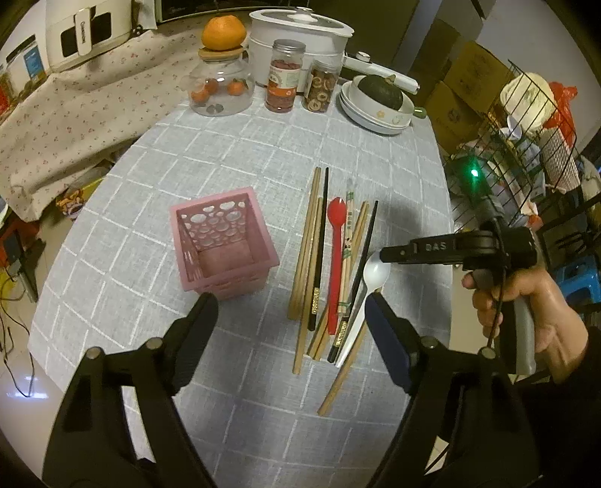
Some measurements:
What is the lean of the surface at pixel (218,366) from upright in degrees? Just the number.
90
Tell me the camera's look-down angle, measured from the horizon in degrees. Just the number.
63
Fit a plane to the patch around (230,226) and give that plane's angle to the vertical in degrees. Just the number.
2
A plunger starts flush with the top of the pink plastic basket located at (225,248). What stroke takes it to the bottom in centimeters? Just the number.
9.4
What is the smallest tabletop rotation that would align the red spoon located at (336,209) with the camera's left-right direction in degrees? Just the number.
88
